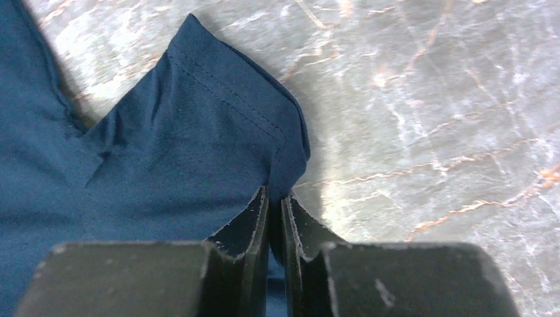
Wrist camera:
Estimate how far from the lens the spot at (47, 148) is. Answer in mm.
Somewhere near 146 mm.
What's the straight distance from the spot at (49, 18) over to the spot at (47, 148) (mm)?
Roughly 64 mm in a straight line.
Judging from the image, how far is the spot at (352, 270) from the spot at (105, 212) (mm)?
My estimate is 159 mm.
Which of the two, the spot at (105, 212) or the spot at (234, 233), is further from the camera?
It's the spot at (105, 212).
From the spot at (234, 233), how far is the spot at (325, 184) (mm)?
Estimated: 78 mm.
